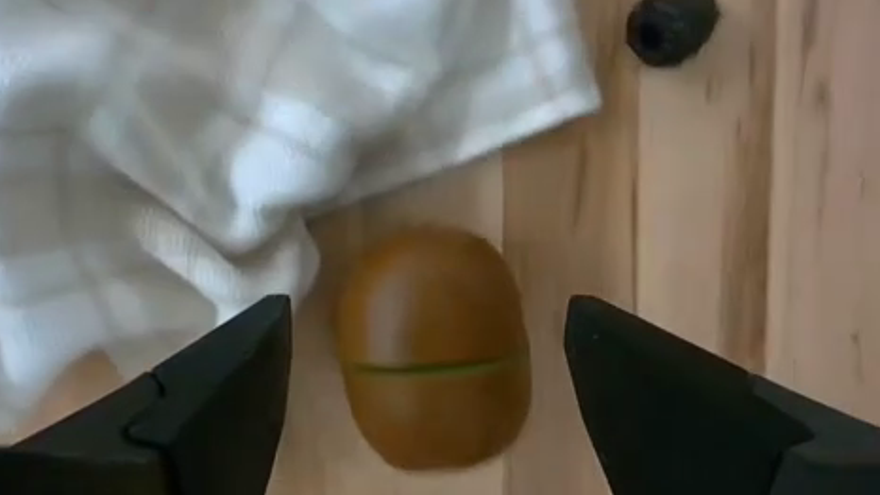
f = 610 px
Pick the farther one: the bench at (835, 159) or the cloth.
bench
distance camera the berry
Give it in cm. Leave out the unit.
17.4
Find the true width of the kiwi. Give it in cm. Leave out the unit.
4.9
